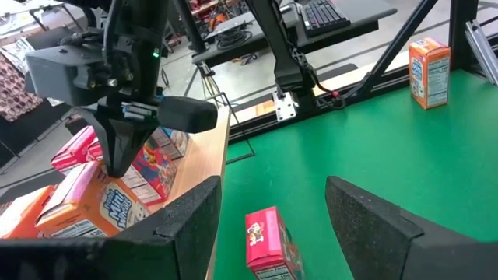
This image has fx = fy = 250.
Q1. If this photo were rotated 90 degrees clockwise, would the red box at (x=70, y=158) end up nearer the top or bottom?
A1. top

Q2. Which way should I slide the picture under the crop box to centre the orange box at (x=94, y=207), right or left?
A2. right

